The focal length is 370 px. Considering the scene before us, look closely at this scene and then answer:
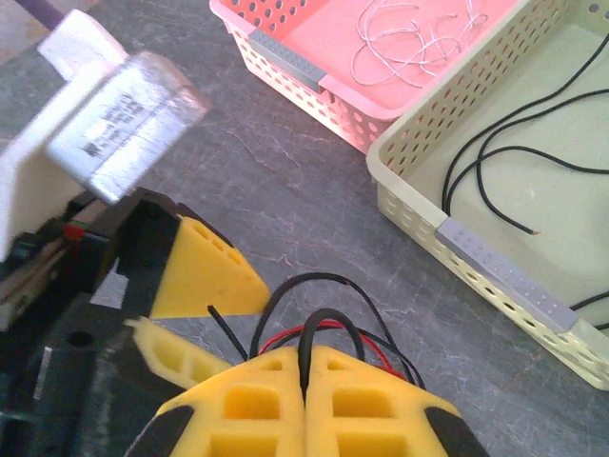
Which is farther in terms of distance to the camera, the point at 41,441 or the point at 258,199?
the point at 258,199

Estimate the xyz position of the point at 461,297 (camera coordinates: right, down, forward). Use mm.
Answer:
(113, 53, 272)

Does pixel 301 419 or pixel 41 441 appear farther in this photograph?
pixel 41 441

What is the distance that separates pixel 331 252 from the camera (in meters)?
0.300

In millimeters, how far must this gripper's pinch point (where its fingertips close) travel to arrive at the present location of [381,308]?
193

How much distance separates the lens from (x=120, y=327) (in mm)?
99

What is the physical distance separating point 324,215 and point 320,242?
2.4cm

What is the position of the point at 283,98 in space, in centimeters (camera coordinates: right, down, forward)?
(-2.5, -12.6, 37.0)

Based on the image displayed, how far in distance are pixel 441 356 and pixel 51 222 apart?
24.2 centimetres

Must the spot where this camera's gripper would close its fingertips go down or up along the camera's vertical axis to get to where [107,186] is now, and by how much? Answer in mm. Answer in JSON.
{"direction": "up", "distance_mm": 46}

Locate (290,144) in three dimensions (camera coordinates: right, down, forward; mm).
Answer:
(-16, -76, 347)

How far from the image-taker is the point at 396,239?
0.296m

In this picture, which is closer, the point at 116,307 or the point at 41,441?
the point at 41,441

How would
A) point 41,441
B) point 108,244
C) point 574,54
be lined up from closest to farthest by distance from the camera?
point 41,441
point 108,244
point 574,54

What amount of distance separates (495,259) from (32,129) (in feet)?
0.666

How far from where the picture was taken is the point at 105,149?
102 mm

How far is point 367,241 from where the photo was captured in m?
0.299

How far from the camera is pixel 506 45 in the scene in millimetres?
285

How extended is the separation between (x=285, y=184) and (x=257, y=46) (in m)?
0.114

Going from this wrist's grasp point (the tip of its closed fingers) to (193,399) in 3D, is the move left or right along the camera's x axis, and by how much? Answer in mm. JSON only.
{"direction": "left", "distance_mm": 21}

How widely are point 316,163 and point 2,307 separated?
0.875ft

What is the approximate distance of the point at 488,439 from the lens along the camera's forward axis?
0.236 metres

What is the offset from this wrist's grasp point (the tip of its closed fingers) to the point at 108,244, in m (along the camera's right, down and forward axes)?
(-0.071, -0.029, 0.038)

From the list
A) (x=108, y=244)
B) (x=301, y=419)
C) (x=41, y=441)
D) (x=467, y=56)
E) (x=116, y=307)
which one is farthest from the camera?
(x=116, y=307)

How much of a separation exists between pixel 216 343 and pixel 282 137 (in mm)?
191

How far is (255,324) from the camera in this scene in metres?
0.285

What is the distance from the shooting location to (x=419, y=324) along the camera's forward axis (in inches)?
10.58
